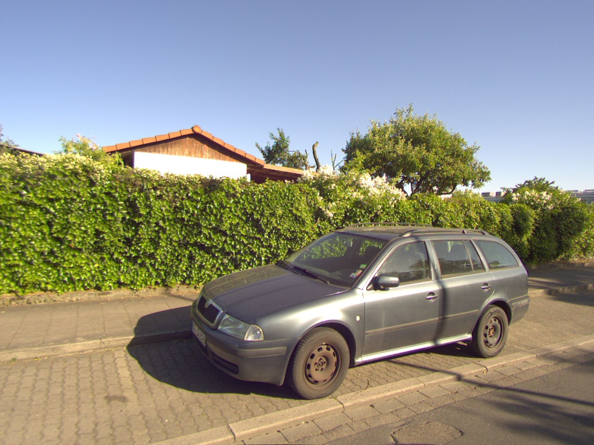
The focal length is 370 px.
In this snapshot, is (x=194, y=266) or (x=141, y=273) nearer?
(x=141, y=273)

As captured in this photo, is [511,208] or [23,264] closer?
[23,264]

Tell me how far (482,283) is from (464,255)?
0.39 meters

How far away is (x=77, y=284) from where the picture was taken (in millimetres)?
5493

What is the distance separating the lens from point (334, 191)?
7.75 metres

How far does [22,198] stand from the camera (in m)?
5.09

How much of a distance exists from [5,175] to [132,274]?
7.24ft

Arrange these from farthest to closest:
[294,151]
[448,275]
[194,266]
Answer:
1. [294,151]
2. [194,266]
3. [448,275]

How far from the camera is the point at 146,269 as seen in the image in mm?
6013

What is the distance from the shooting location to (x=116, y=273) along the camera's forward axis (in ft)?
18.9

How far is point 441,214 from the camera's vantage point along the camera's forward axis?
30.2 ft

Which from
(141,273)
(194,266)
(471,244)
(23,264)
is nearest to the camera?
(471,244)

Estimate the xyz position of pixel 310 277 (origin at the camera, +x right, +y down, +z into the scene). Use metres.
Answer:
(0.12, 0.51, 3.51)

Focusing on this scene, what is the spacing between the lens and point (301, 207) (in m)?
7.12

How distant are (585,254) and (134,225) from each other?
16200mm

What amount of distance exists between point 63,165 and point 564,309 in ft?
29.2

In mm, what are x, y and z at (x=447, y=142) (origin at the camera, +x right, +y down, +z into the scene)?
(4993, -2573, 12431)

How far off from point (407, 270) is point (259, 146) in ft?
47.1

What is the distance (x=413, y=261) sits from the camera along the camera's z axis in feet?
14.2

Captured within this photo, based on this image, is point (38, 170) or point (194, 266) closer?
point (38, 170)

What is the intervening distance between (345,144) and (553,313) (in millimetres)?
9700

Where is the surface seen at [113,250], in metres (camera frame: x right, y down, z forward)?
(-2.96, 0.43, 5.77)

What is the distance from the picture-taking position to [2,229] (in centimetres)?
489
